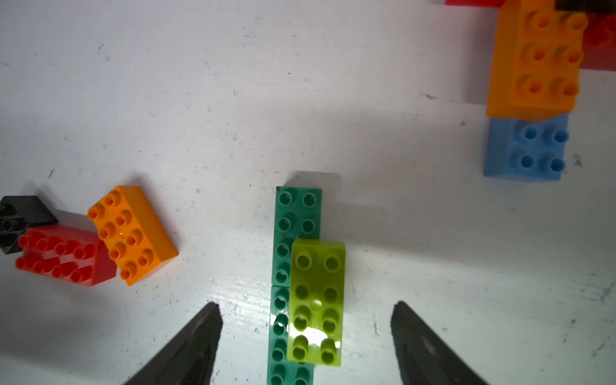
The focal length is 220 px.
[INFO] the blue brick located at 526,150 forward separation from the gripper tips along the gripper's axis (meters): 0.067
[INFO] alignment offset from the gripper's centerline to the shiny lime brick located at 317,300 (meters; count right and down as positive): 0.006, 0.021
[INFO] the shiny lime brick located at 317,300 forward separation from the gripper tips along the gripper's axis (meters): 0.023
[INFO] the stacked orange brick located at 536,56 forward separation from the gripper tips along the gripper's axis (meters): 0.071
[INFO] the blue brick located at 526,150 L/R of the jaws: right
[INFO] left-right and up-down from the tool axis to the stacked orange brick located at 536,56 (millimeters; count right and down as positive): 122, -96
